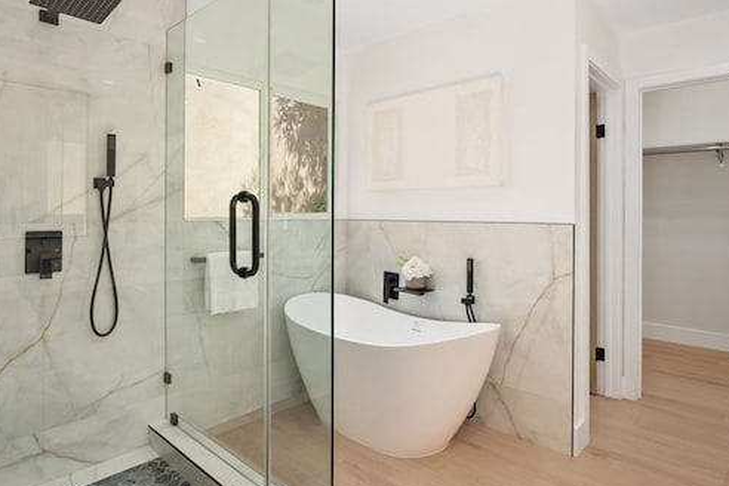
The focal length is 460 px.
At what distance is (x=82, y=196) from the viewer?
6.57 feet

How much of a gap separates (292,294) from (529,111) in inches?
68.5

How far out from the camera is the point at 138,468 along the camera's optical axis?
6.96 ft

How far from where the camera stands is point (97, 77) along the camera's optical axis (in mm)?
2027

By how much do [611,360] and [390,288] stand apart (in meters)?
1.59

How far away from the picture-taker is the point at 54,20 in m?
1.90

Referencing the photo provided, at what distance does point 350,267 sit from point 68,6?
2352 mm

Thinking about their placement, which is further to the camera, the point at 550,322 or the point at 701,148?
the point at 701,148

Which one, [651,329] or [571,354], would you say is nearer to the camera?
[571,354]

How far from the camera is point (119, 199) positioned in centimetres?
212

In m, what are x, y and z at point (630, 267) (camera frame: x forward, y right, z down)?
(3.10, 1.82, 0.16)

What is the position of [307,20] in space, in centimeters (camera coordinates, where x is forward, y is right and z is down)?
(160, -20, -80)

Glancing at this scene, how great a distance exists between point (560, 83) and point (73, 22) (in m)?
2.38

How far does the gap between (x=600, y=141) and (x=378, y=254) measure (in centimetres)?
176

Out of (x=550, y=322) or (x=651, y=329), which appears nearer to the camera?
(x=550, y=322)

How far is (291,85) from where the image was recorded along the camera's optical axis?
1632mm

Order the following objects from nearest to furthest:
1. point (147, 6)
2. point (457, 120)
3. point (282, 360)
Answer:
point (282, 360), point (147, 6), point (457, 120)

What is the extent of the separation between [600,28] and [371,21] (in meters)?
1.44

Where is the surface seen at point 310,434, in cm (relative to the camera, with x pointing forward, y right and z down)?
(169, -19, 69)

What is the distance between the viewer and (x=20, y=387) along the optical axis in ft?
6.23

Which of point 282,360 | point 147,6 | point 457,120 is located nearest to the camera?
point 282,360

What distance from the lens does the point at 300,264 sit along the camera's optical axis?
169 cm

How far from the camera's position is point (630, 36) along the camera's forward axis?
305 cm
